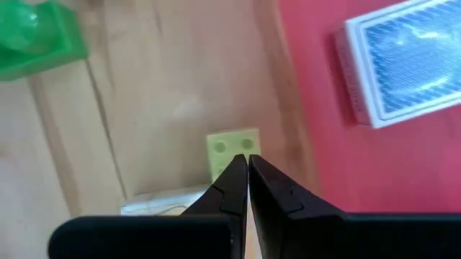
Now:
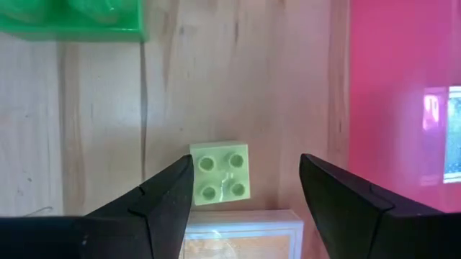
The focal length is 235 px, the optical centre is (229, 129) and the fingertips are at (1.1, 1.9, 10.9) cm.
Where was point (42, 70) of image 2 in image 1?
[24, 102]
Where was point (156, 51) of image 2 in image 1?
[98, 62]
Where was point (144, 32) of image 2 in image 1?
[80, 48]
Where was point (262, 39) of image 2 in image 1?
[184, 22]
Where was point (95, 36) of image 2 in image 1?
[45, 65]
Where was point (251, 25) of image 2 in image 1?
[171, 13]
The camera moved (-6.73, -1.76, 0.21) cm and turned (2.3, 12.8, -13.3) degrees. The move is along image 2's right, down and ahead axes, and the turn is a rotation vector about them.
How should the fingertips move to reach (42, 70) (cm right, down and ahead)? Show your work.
Match in image 1: (24, 102)
Lens distortion: small
Without the rotation = (24, 102) rotated by (-2.3, -12.8, 13.3) degrees = (-74, 40)
Parallax in x = -74 − 42 = -116 px
Pixels from centre = -74 − 229 = -303 px
Depth = (focal length × move right − pixels from centre × move ahead) ÷ parallax = (235 × (-6.73) − (-303) × 0.21) ÷ (-116) = (-1581.55 − (-63.63)) ÷ (-116) = -1517.92 ÷ (-116) = 13.1 cm
Right of the camera ≈ -10.6 cm
Down from the camera ≈ -3.3 cm
Offset = (right, down, depth) − fingertips = (-10.6, -3.3, 13.1) − (1.1, 1.9, 10.9) = (-11.7, -5.2, 2.2) cm
Would closing now pinch that exact spot? no
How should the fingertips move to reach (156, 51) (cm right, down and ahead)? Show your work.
Match in image 1: (98, 62)
Lens distortion: small
Without the rotation = (98, 62) rotated by (-2.3, -12.8, 13.3) degrees = (44, 23)
Parallax in x = 44 − 156 = -112 px
Pixels from centre = 44 − 229 = -185 px
Depth = (focal length × move right − pixels from centre × move ahead) ÷ parallax = (235 × (-6.73) − (-185) × 0.21) ÷ (-112) = (-1581.55 − (-38.85)) ÷ (-112) = -1542.7 ÷ (-112) = 13.8 cm
Right of the camera = (x − centre x) × depth ÷ focal length = (156 − 229) × 13.8 ÷ 235 = -4.3 cm
Down from the camera = (y − centre y) × depth ÷ focal length = (51 − 129) × 13.8 ÷ 235 = -4.6 cm
Offset = (right, down, depth) − fingertips = (-4.3, -4.6, 13.8) − (1.1, 1.9, 10.9) = (-5.4, -6.5, 2.9) cm
Would closing now pinch that exact spot? no
